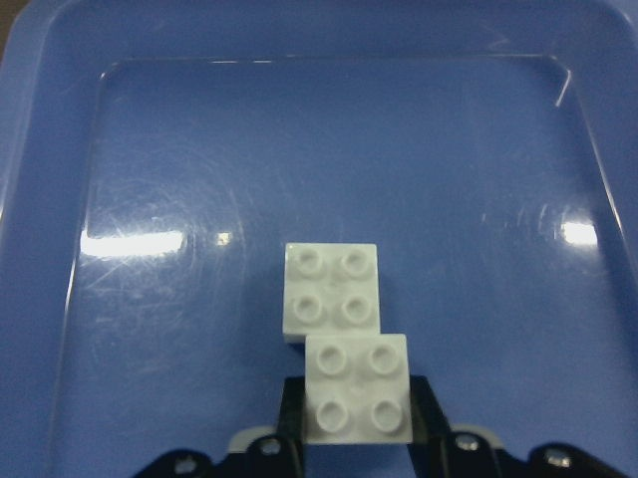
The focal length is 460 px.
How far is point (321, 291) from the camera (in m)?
0.15
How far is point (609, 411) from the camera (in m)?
0.16
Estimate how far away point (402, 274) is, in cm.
17.9
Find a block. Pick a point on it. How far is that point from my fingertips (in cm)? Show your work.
Where the fingertips would meet: at (355, 405), depth: about 16.0 cm
Block: at (357, 375), depth: about 14.2 cm
Forward = object depth - fingertip depth = 14.2 - 16.0 = -1.8 cm
Right of the fingertips: about -0.1 cm
Down from the fingertips: about -1.6 cm
Total distance = sqrt(forward^2 + right^2 + down^2) = sqrt((-1.8)^2 + (-0.1)^2 + (-1.6)^2) = 2.4 cm
